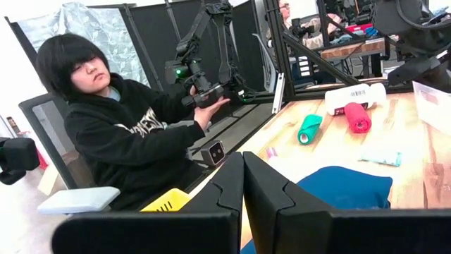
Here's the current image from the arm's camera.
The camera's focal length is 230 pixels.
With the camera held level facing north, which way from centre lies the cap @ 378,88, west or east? east
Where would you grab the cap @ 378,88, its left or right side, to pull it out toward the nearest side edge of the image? right
